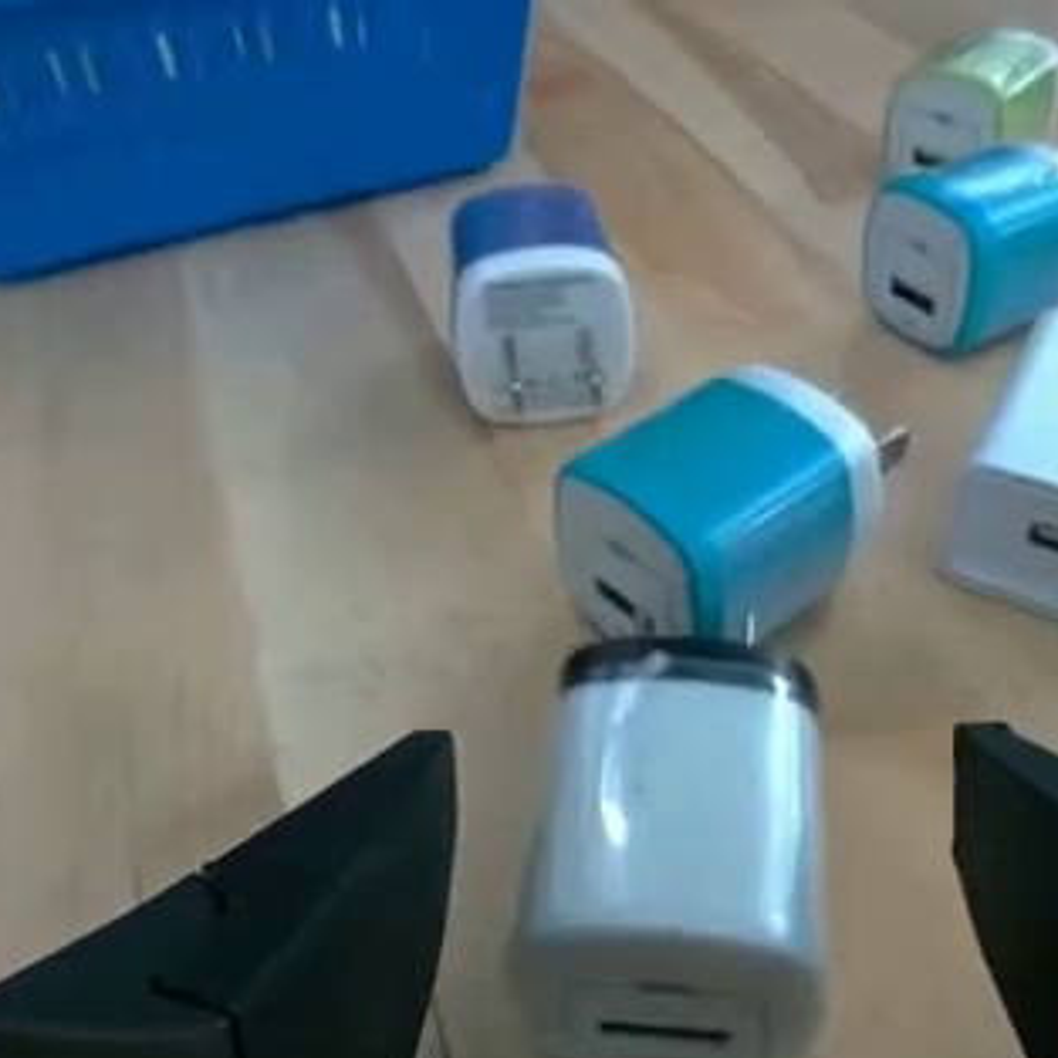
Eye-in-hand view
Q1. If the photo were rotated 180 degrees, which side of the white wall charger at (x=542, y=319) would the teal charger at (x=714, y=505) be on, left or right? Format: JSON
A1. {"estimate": "left"}

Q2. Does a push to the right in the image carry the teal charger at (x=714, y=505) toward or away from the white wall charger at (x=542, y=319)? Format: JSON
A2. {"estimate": "away from"}

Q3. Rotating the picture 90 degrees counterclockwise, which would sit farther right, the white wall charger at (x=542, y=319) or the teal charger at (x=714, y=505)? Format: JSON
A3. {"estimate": "the teal charger"}

